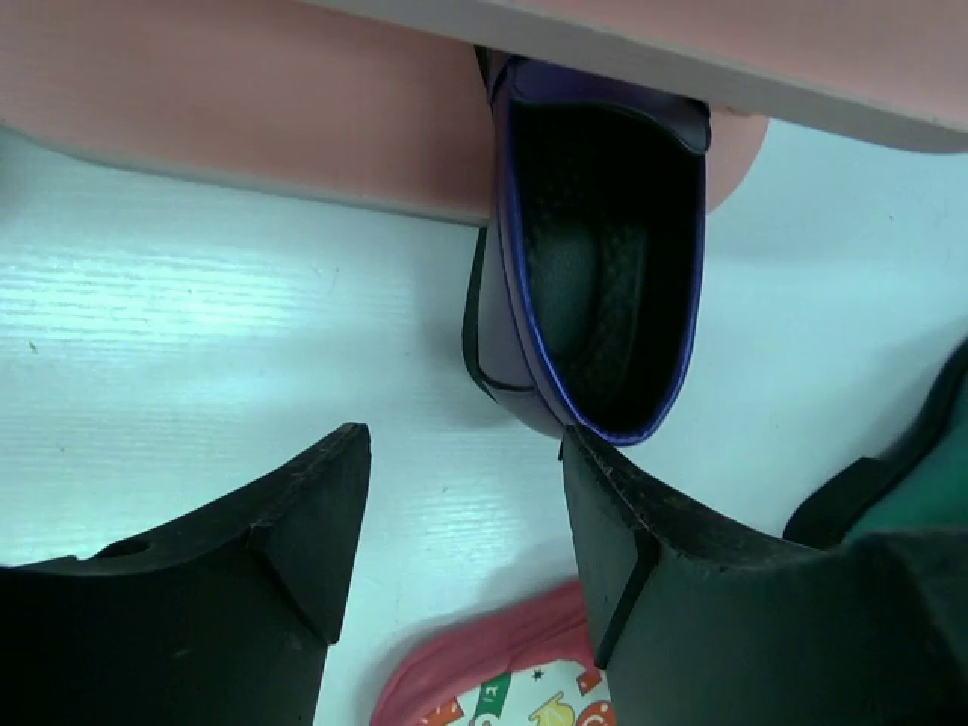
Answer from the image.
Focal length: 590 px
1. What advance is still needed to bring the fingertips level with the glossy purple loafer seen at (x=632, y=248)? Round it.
Around 10cm to go.
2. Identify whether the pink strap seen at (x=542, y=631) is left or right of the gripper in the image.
right
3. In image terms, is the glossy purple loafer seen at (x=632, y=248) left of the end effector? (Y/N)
N
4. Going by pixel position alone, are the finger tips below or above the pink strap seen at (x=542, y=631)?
In the 2D image, the finger tips are above the pink strap seen at (x=542, y=631).
